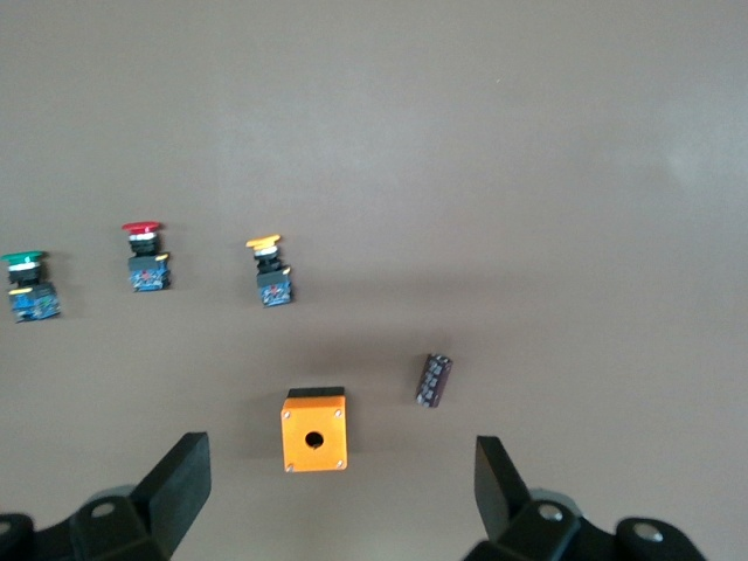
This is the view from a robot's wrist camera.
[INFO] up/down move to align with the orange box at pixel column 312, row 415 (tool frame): 5.2 inches down.
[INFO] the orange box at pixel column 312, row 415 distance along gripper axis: 13.4 inches.
